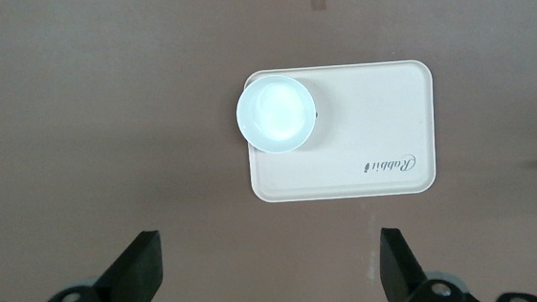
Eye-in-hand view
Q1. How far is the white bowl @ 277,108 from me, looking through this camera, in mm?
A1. 593 millimetres

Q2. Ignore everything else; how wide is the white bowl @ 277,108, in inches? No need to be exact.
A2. 5 inches

